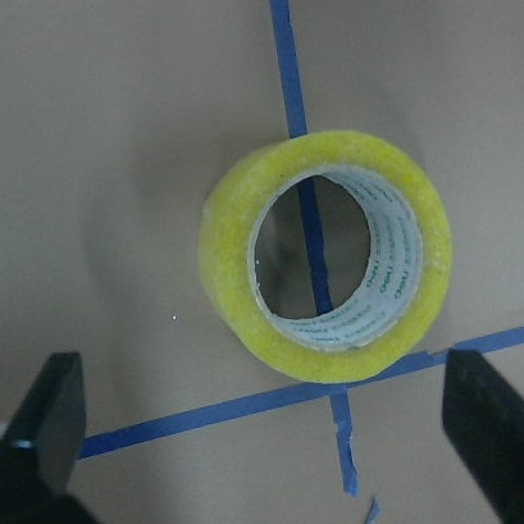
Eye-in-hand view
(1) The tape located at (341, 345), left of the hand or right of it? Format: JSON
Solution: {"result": "right"}
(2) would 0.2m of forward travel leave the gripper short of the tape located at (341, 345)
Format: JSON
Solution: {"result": false}
